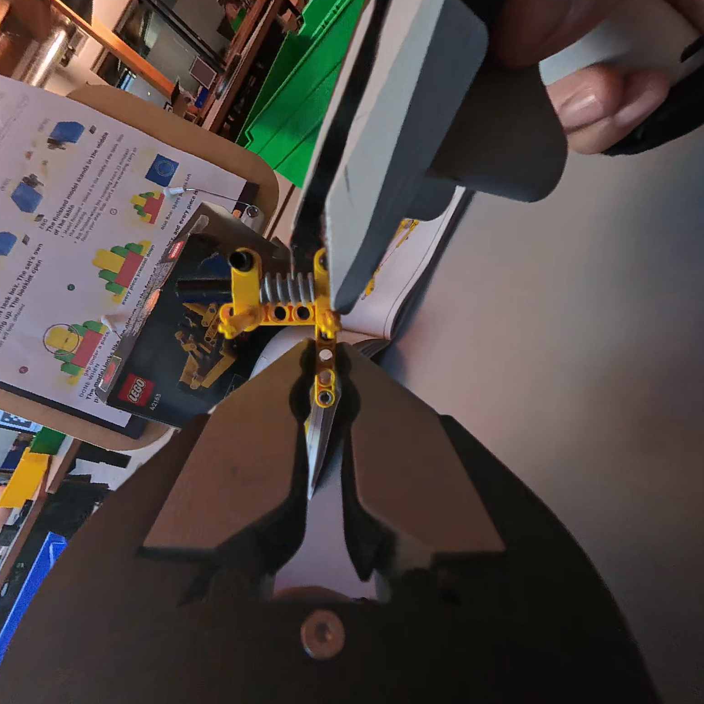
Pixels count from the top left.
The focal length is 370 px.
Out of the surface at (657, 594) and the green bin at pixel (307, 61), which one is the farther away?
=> the green bin at pixel (307, 61)
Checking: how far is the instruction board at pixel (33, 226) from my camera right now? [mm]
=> Its depth is about 339 millimeters.
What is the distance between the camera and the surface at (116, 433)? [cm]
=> Approximately 31.9 centimeters.
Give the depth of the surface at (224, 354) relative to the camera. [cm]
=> Roughly 30.6 centimeters from the viewpoint.
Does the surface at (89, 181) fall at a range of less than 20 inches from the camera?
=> Yes
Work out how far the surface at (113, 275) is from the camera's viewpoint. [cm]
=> Roughly 34.7 centimeters.
